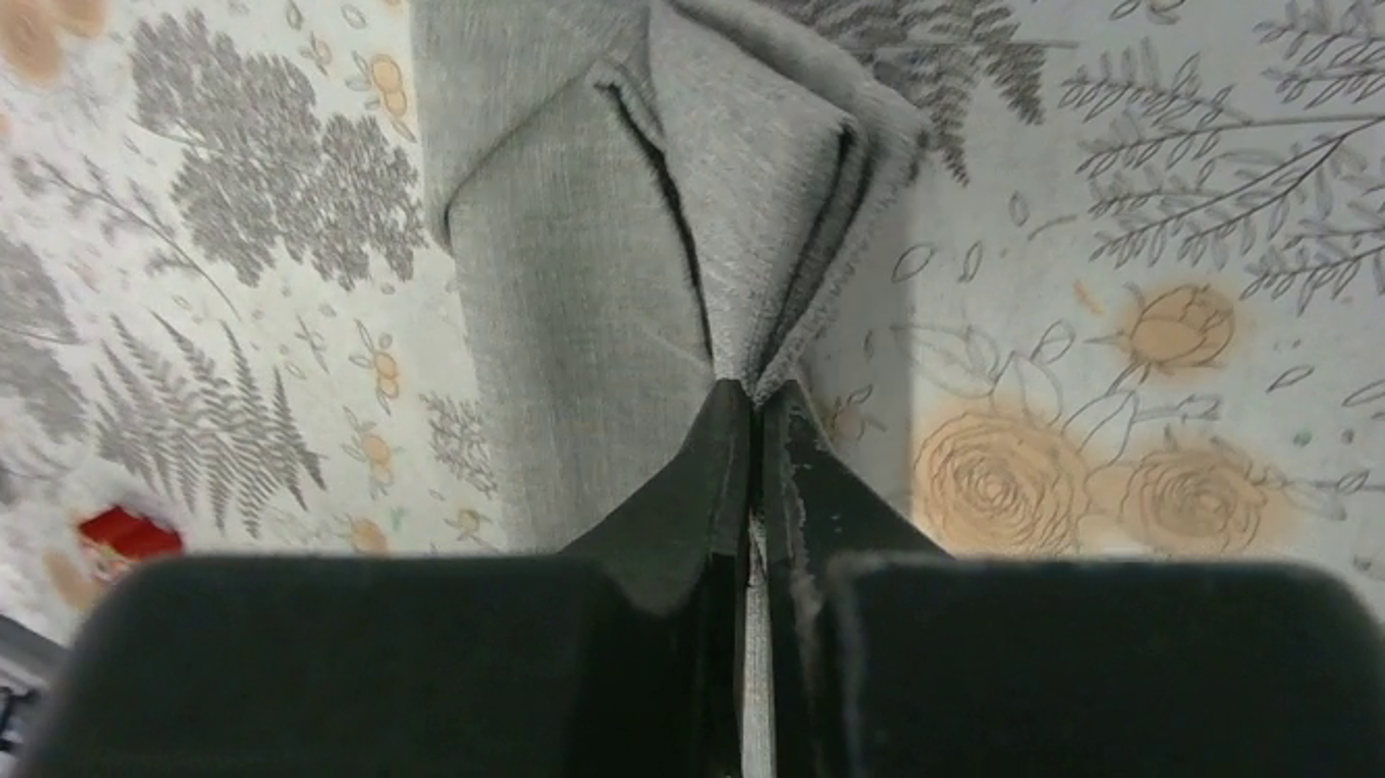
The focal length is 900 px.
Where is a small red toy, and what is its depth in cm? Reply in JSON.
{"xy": [123, 538], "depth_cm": 39.1}
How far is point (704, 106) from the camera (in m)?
0.163
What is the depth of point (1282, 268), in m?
0.166
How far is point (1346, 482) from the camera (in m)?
0.174
